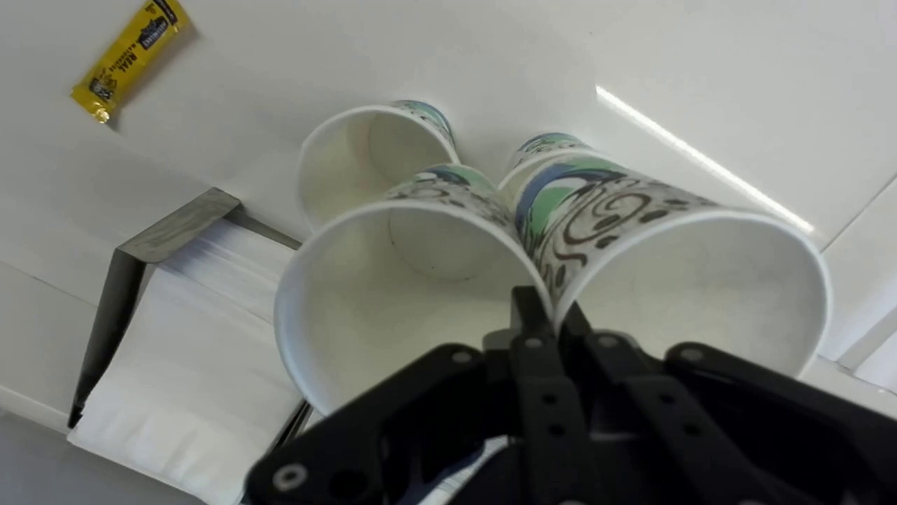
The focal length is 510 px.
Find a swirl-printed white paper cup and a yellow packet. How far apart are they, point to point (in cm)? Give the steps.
Swirl-printed white paper cup: pixel (680, 268), depth: about 20.2 cm
Yellow packet: pixel (157, 22), depth: about 33.3 cm
Gap in the image plane: about 32.1 cm
Depth gap = 33.3 - 20.2 = 13.1 cm
Straight-line distance = sqrt(gap in the image plane^2 + depth gap^2) = sqrt(32.1^2 + 13.1^2) = 34.7 cm
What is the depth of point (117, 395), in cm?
35.0
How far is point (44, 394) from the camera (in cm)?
37.2
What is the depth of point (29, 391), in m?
0.370
